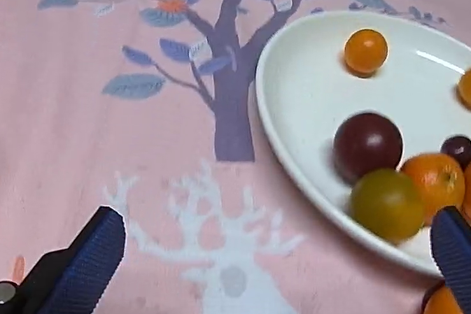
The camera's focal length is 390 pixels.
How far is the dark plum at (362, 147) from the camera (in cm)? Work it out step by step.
True size ≈ 4.1 cm
Edges: (333, 159), (399, 132)
Apparent size = √((399 − 333)² + (159 − 132)²) = 71 px
Distance = focal length × true size / apparent size = 390 × 4.1 / 71 = 22.5 cm
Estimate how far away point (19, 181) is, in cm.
18.1
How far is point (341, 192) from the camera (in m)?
0.22
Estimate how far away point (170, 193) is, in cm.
20.4
